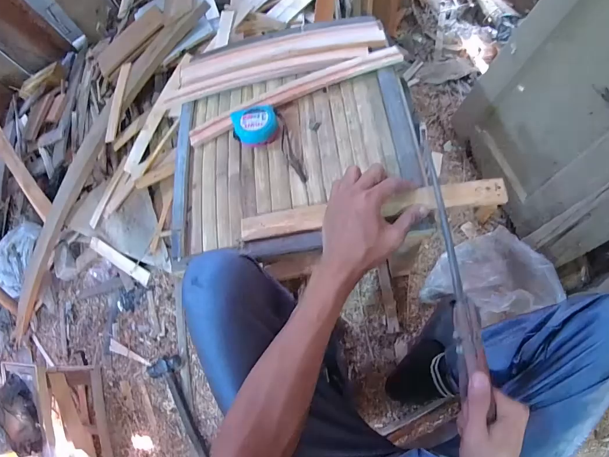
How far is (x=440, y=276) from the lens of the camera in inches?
27.51

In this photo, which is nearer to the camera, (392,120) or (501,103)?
(392,120)

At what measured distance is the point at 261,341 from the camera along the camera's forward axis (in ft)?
1.105

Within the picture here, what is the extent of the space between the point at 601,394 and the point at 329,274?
0.359 meters

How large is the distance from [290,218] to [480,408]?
0.961 feet

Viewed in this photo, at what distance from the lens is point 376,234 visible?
0.352 meters

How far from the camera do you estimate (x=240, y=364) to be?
0.333 metres

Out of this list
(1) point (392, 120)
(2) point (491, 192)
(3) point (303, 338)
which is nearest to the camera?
(3) point (303, 338)

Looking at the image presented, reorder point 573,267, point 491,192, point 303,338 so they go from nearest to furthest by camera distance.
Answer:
1. point 303,338
2. point 491,192
3. point 573,267

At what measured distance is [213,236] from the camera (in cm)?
45.9

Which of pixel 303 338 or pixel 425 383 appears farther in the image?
pixel 425 383

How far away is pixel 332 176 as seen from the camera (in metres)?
0.450

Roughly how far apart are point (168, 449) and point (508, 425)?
852 millimetres

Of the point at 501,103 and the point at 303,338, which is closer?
the point at 303,338

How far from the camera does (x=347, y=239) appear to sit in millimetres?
362

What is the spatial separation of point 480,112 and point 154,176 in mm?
798

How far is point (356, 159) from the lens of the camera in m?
0.454

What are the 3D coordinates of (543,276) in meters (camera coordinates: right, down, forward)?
(0.455, 0.084, 0.572)

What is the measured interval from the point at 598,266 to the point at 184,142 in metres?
0.917

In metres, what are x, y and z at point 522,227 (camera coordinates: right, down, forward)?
(0.462, -0.012, 0.665)

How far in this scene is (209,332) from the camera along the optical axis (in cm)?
34.2

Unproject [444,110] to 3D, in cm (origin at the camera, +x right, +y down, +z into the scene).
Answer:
(35.2, -32.4, 86.3)

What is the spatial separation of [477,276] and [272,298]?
0.508m
